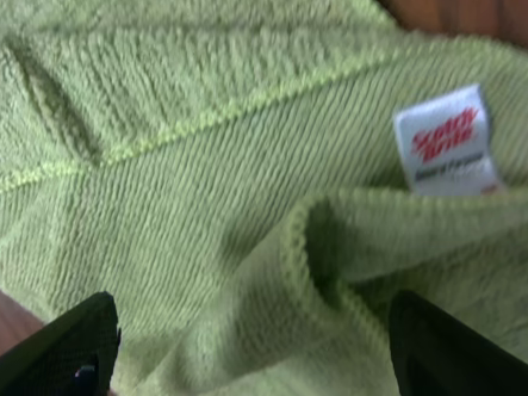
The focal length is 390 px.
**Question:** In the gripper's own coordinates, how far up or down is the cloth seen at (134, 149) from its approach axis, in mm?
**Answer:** Up by 32 mm

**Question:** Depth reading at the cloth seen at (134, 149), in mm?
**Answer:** 114 mm

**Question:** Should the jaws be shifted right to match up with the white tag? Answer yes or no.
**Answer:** Yes

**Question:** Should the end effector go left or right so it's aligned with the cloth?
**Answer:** Left

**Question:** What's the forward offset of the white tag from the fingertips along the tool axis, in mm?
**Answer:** 23 mm

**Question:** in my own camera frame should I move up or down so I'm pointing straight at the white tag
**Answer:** Up

